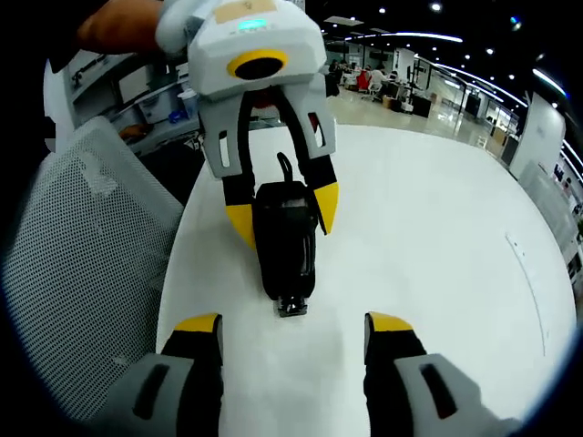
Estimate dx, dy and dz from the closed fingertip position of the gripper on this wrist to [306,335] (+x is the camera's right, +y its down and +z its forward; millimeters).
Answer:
(6, 33, 22)

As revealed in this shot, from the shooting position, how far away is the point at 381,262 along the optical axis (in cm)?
19.4

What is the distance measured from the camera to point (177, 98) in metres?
0.839

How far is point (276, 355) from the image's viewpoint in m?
0.135

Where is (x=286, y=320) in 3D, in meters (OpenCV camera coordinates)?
(-0.008, 0.085, 0.157)

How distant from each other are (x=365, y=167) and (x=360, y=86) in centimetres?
524.6

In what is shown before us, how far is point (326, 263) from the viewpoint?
0.196m

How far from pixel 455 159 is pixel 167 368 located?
2.182ft

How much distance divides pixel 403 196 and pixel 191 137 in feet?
3.407

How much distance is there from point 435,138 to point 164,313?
806mm

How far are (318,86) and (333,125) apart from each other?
3.1 centimetres

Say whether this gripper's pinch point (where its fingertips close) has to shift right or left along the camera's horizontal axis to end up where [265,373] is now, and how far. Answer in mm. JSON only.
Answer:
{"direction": "left", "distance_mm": 28}

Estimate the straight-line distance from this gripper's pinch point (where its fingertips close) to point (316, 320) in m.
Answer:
0.042

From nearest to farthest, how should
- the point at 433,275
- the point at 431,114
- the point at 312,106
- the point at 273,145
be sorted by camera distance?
the point at 312,106, the point at 433,275, the point at 273,145, the point at 431,114

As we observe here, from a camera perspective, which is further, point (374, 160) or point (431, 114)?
point (431, 114)

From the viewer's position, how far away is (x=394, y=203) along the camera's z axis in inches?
10.15

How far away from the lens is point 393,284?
17.6 centimetres

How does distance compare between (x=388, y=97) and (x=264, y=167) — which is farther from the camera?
(x=388, y=97)

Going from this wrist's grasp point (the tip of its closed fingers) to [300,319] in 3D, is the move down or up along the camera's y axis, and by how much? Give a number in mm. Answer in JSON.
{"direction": "down", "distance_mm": 21}

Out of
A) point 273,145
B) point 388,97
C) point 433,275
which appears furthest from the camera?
point 388,97

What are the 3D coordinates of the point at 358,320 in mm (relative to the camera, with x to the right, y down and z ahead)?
(58, 86, 155)

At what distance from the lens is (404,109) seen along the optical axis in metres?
3.317

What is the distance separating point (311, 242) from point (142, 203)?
0.232 metres

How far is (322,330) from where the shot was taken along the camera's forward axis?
150mm

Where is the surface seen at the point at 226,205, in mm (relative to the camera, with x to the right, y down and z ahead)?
(-53, -16, 142)

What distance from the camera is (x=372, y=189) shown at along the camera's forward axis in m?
0.278

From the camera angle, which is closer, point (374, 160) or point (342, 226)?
point (342, 226)
